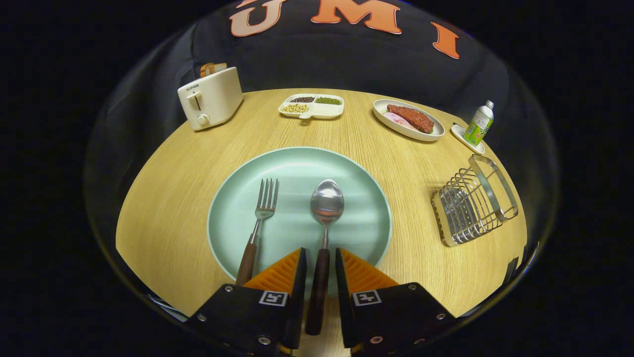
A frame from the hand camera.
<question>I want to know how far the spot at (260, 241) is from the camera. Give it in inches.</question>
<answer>about 6.2 inches</answer>
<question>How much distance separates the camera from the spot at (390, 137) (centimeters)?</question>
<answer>about 30.3 centimeters</answer>
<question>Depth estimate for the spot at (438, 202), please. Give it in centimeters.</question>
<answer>about 18.6 centimeters</answer>
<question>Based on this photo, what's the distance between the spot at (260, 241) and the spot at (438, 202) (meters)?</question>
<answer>about 0.236 meters</answer>
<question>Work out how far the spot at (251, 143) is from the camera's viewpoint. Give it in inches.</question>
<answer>about 10.8 inches</answer>
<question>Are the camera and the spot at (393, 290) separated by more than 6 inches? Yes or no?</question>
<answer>no</answer>
